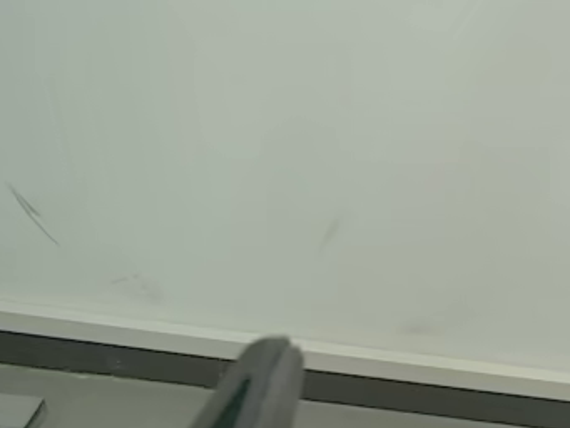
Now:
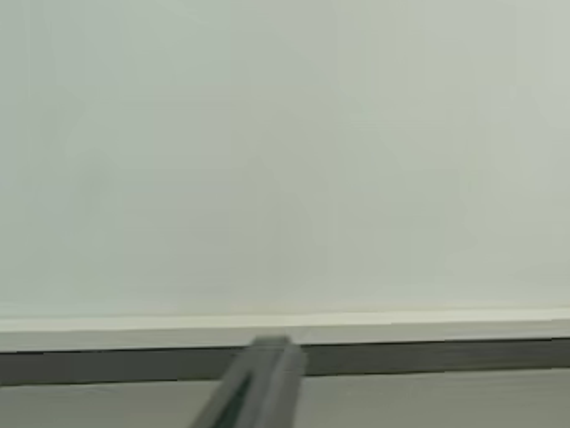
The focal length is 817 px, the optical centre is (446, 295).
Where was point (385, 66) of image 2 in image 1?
out of view
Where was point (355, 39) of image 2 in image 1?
out of view
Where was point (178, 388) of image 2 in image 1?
[366, 415]
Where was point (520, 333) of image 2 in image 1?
out of view
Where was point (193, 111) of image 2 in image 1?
[427, 174]
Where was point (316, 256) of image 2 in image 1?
[508, 313]
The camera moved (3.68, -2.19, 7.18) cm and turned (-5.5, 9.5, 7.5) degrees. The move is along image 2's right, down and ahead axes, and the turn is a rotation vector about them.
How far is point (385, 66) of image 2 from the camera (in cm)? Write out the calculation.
In image 1: out of view, so can't triangulate
Depth ≈ 57.1 cm
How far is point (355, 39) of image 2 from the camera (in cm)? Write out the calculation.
In image 1: out of view, so can't triangulate
Depth ≈ 55.7 cm
